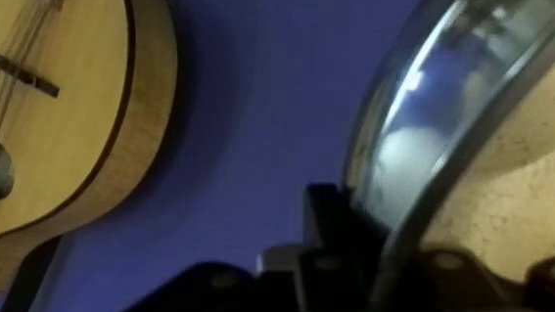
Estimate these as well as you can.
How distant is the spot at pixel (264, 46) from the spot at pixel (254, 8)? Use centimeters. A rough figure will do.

I'd say 4 centimeters.

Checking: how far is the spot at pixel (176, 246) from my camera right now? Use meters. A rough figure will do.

Depth: 0.65 meters.

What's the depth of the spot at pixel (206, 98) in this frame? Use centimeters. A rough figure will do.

65 centimeters.

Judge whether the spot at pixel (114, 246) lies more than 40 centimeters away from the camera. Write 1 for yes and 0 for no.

1

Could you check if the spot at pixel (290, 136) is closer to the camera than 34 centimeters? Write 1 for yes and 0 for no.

0

